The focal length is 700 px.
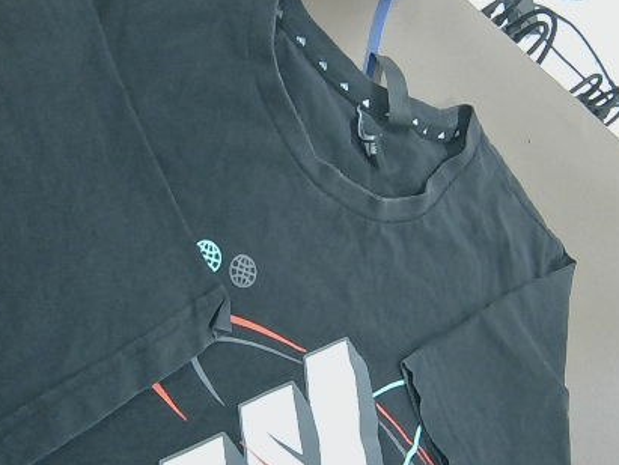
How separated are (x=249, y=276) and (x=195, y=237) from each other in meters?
0.038

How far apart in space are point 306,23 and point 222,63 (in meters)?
0.076

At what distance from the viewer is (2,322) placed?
28.0 cm

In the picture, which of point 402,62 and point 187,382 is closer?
point 187,382

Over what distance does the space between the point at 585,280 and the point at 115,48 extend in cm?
44.8

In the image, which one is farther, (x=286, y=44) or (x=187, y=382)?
(x=286, y=44)

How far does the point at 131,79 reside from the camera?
13.71 inches

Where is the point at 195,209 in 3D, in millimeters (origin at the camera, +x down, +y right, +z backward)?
(-12, -59, -360)

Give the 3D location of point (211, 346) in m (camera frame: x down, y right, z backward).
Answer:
(0.058, -0.050, -0.353)

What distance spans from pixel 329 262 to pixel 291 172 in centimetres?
5.8

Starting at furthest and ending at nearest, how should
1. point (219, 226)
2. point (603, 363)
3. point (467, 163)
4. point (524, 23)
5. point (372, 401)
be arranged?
point (524, 23), point (603, 363), point (467, 163), point (372, 401), point (219, 226)

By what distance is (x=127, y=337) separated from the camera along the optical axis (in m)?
0.320

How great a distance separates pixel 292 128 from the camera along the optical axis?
0.404 metres

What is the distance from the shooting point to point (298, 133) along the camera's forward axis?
0.406 m

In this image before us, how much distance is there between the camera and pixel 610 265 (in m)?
0.649

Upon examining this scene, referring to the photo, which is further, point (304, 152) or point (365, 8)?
point (365, 8)

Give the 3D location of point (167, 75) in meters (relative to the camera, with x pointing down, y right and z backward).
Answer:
(-0.081, -0.073, -0.362)

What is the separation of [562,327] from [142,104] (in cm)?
37.6

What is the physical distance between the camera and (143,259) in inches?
13.14

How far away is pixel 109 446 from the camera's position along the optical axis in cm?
30.8

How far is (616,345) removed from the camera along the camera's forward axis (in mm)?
633

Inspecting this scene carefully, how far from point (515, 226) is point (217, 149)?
0.896ft

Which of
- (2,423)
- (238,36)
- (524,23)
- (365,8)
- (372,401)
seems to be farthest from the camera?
(524,23)
